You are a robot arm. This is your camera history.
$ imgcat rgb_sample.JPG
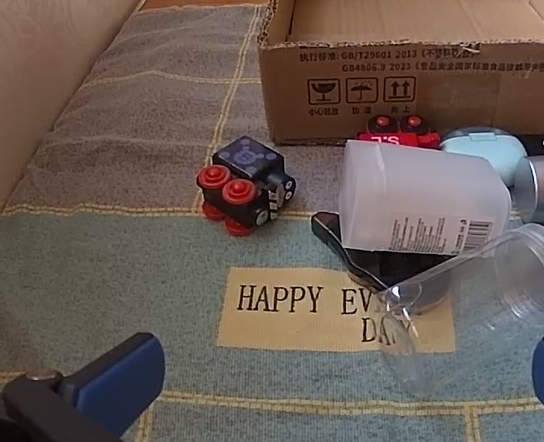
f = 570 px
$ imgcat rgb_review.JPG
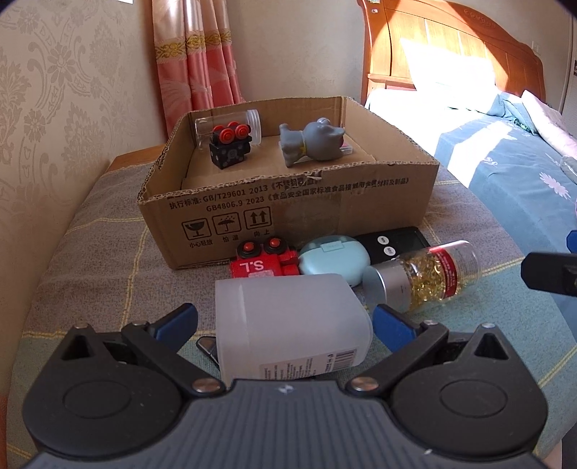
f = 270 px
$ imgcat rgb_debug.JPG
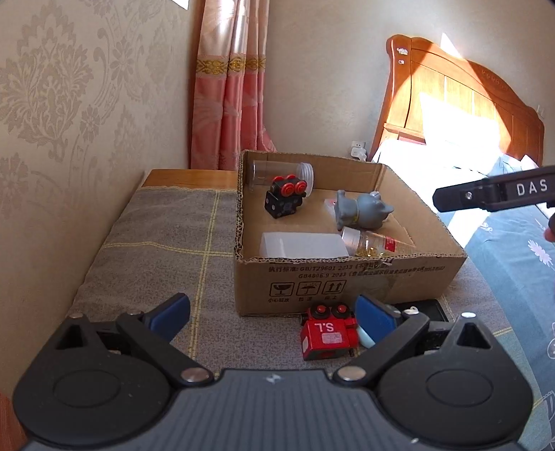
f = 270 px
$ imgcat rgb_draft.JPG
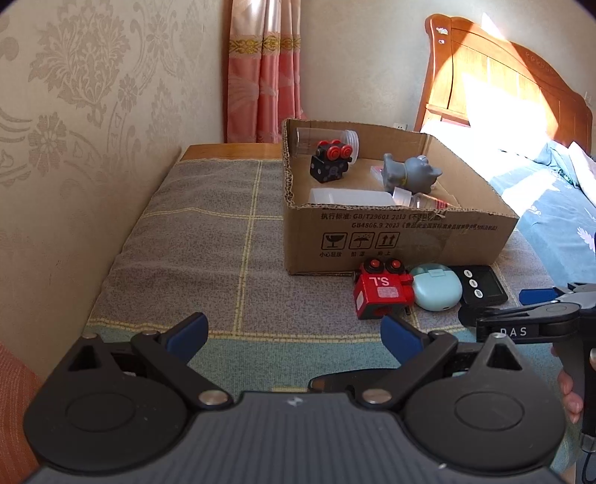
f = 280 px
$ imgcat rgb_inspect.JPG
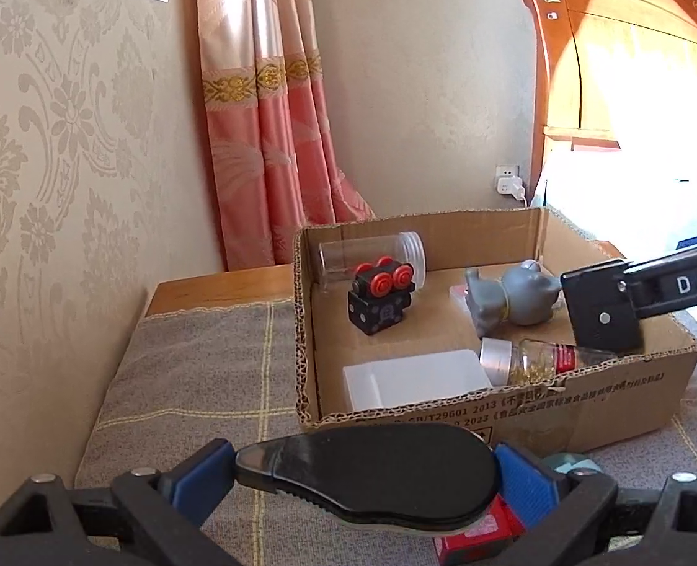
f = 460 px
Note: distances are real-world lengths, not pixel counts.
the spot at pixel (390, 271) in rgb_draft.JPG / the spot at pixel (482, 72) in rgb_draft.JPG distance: 60.8 in.
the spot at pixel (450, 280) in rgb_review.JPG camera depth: 6.4 in.
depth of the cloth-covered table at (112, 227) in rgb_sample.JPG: 13.8 in.
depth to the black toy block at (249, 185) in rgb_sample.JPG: 12.7 in.
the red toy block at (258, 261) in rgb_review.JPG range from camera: 7.8 in.
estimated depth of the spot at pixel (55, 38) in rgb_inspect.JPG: 11.5 in.
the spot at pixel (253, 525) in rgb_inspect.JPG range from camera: 9.4 in.
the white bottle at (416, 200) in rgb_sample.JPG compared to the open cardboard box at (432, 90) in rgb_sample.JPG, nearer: The white bottle.
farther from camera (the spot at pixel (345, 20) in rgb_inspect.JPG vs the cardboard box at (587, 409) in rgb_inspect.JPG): The spot at pixel (345, 20) in rgb_inspect.JPG.
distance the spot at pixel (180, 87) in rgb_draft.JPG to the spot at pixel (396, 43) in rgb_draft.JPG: 50.0 in.
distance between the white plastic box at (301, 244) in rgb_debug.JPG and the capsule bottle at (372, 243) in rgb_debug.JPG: 3.2 in.
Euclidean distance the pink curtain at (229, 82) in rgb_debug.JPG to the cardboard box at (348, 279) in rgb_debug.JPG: 29.6 in.
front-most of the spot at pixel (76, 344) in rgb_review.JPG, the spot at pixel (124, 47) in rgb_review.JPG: The spot at pixel (76, 344) in rgb_review.JPG.
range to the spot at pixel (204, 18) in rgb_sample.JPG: 21.1 in.
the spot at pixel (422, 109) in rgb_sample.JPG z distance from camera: 14.1 in.
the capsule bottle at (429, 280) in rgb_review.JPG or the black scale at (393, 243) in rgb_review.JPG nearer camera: The capsule bottle.
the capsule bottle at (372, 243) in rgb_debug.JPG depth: 10.9 in.
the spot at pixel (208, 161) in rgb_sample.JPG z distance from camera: 15.0 in.
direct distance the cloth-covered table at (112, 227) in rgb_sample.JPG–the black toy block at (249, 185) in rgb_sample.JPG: 3.8 in.
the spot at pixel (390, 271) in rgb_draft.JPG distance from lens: 9.2 in.
